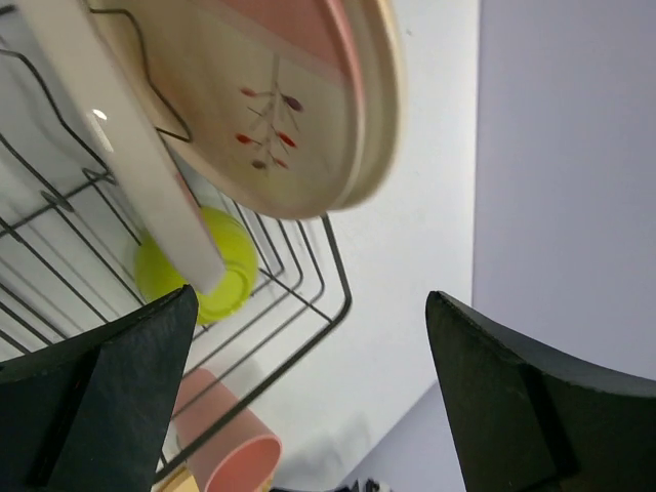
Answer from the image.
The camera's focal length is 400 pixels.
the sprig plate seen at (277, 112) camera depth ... 0.222 metres.
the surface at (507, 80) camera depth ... 0.554 metres.
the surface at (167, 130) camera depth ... 0.295 metres.
